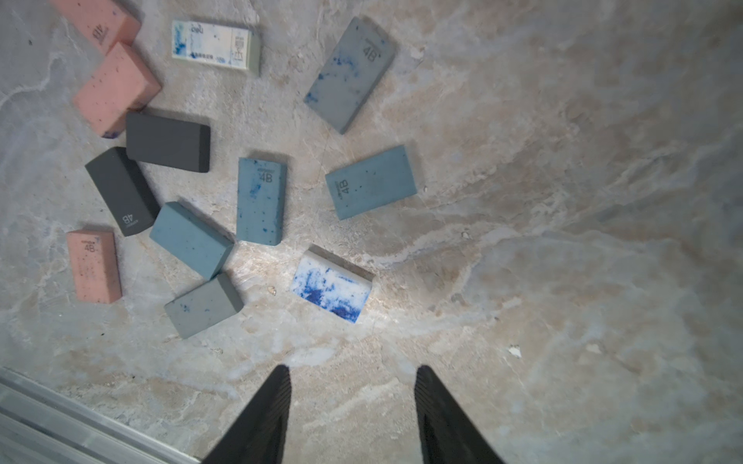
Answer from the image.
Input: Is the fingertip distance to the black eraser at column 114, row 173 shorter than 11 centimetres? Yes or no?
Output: No
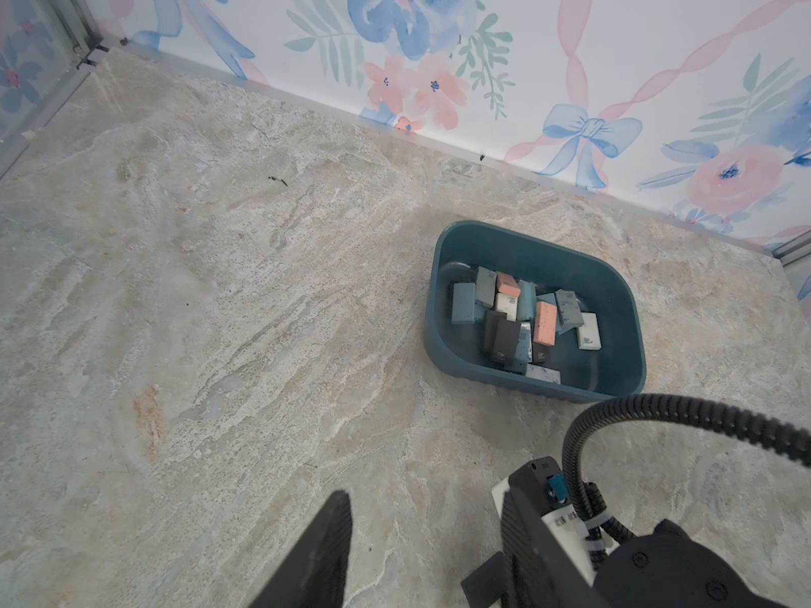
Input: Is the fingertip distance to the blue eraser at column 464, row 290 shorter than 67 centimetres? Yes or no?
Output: Yes
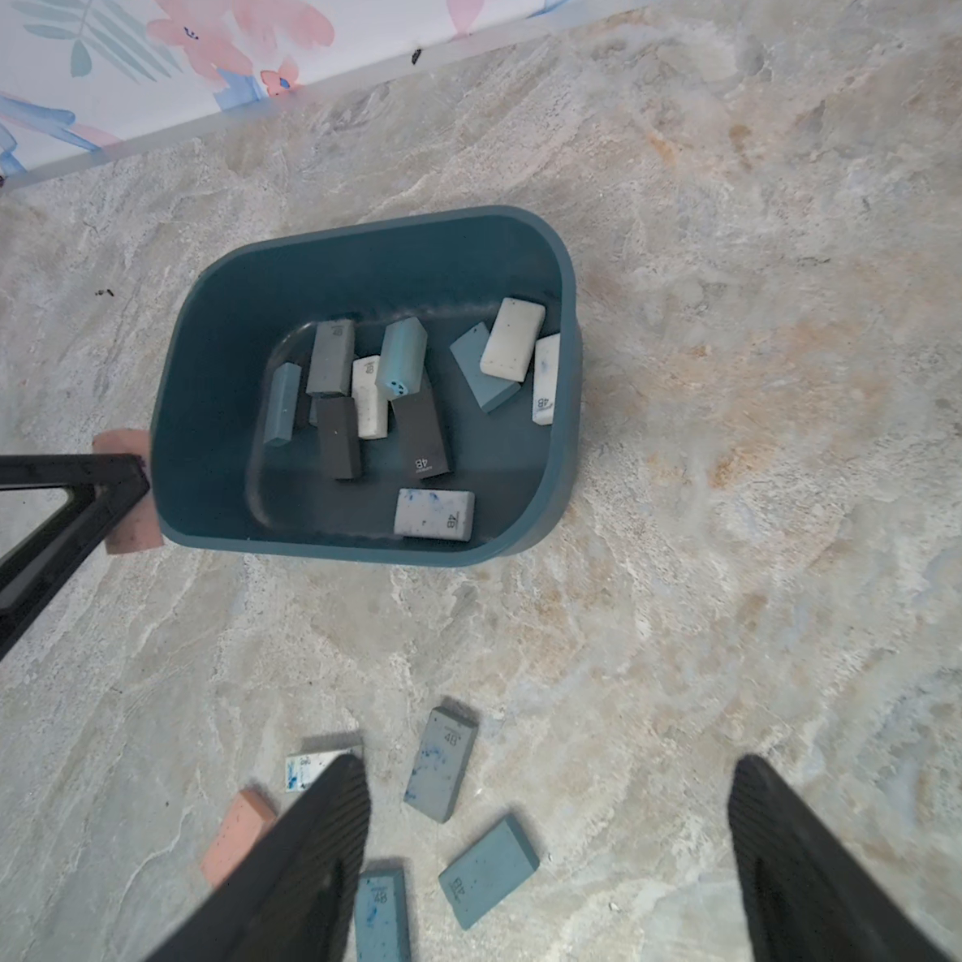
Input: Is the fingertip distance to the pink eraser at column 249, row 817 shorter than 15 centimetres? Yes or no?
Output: No
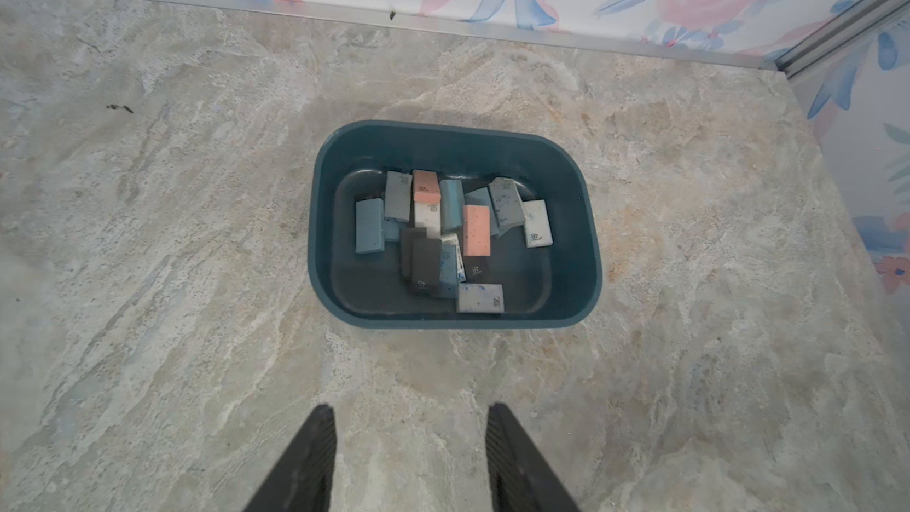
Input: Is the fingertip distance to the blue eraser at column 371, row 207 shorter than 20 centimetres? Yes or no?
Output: No
